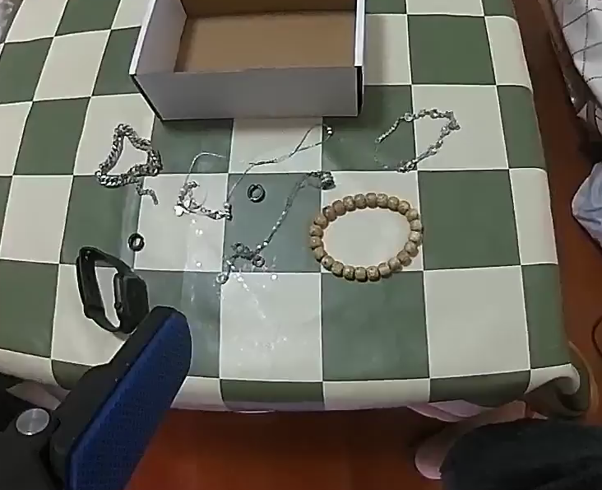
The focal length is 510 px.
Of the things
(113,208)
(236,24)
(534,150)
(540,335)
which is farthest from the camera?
(236,24)

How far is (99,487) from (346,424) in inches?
28.87

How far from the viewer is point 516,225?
1.216 feet

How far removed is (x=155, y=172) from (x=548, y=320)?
1.107 feet

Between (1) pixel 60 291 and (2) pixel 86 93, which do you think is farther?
(2) pixel 86 93

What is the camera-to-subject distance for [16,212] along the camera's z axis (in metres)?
0.427

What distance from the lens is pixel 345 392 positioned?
1.171ft

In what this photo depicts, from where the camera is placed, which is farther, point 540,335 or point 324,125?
point 324,125

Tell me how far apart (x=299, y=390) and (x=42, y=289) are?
0.237 m

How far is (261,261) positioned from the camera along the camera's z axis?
1.273 ft

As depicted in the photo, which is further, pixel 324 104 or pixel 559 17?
pixel 559 17

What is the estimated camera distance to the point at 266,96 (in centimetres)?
38.8

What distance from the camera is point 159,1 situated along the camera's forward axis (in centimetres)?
39.1

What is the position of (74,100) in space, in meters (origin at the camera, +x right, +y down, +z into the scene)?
(-0.229, -0.131, 0.451)

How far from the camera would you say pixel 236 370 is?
370 mm

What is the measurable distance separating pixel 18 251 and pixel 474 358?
397 mm

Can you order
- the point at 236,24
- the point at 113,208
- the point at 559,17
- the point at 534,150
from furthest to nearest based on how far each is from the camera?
1. the point at 559,17
2. the point at 236,24
3. the point at 113,208
4. the point at 534,150

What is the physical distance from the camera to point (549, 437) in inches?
15.86

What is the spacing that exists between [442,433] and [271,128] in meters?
0.527

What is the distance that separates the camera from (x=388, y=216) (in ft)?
1.265

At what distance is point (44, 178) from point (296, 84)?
256 mm

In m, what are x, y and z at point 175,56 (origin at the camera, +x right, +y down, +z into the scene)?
(-0.123, -0.169, 0.442)

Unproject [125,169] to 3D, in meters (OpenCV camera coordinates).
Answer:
(-0.156, -0.061, 0.424)
